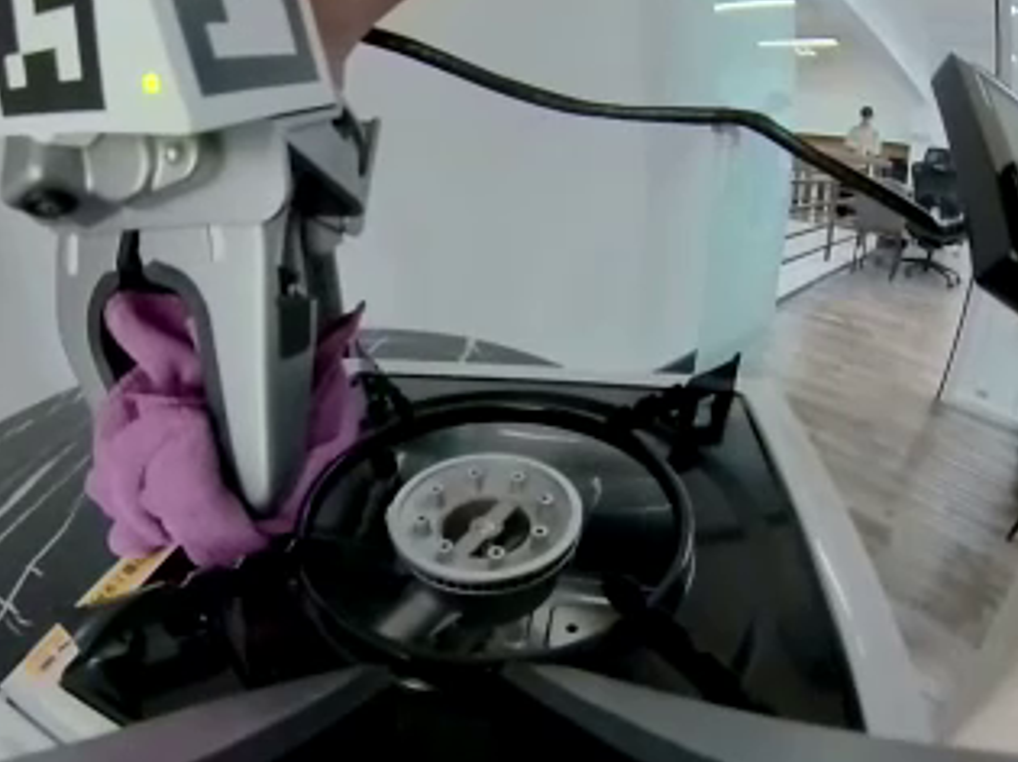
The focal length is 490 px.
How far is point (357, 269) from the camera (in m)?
1.004
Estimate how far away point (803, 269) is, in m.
2.918
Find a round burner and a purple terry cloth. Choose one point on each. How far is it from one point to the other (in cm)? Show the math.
Round burner: at (486, 518), depth ≈ 17.7 cm
Purple terry cloth: at (156, 479), depth ≈ 14.2 cm
Gap across the image ≈ 10.8 cm
Depth gap = 17.7 − 14.2 = 3.5 cm
Total distance = √(gap across the image² + depth gap²) = √(10.8² + 3.5²) = 11.4 cm
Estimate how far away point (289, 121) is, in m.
0.116
